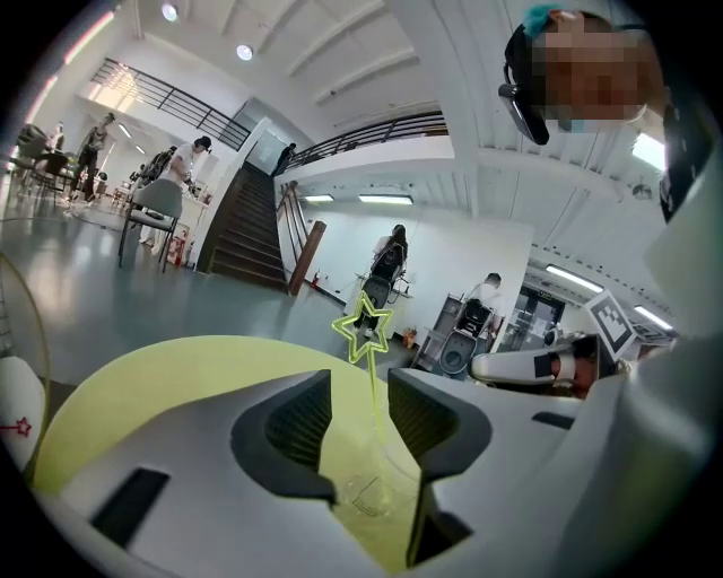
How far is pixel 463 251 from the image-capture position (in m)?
2.428

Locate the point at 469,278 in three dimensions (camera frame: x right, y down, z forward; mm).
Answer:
(1611, -161, 2313)

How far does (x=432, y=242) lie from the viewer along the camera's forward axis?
108.42 inches

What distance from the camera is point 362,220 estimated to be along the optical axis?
12.280 ft

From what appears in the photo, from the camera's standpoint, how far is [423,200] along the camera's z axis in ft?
9.505

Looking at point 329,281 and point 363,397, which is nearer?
point 363,397

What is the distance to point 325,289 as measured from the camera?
12.856 ft

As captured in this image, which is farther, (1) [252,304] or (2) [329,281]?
(2) [329,281]

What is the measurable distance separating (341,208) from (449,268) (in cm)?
311.7

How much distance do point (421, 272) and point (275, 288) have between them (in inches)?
93.92

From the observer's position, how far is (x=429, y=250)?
9.020ft

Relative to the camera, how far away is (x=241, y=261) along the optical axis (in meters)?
2.203

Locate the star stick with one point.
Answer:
(367, 329)

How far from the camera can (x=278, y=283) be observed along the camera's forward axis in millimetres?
2538

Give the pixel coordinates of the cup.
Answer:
(369, 495)

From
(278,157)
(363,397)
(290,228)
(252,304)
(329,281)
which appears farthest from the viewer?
(278,157)

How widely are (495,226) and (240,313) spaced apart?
11.487 feet

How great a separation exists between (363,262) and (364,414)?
3.285 metres

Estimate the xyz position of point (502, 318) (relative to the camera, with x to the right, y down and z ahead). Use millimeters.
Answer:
(1856, 397, 1873)
